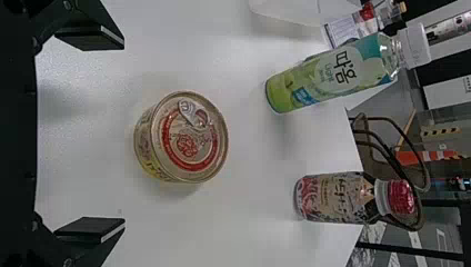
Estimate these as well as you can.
The width of the round can at pixel (x=180, y=131) is 8.0 centimetres.
The round can at pixel (x=180, y=131) is at a depth of 19.3 centimetres.
